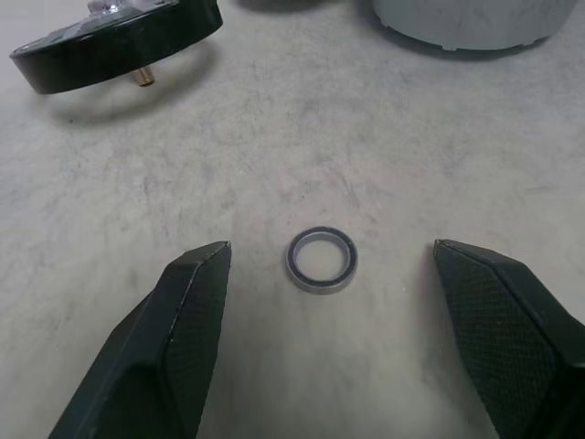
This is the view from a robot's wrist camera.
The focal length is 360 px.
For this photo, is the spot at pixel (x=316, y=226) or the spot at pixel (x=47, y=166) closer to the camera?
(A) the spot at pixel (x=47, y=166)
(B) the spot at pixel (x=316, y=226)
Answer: (B) the spot at pixel (x=316, y=226)
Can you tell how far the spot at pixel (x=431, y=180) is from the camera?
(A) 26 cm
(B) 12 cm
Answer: (B) 12 cm
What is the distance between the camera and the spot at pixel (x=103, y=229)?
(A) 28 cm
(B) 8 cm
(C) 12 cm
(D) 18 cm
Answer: (C) 12 cm
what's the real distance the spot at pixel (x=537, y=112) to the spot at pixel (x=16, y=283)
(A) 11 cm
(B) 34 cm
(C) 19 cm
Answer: (C) 19 cm
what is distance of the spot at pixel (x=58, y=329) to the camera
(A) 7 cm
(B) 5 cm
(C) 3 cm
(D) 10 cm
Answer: (D) 10 cm
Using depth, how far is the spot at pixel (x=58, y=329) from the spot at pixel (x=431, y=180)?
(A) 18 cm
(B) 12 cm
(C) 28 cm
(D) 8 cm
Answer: (B) 12 cm
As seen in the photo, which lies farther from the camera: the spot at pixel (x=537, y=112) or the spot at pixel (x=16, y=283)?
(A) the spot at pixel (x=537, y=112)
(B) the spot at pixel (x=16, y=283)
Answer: (A) the spot at pixel (x=537, y=112)
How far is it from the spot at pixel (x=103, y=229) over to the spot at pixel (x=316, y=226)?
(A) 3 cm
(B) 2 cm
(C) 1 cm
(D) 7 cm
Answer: (D) 7 cm
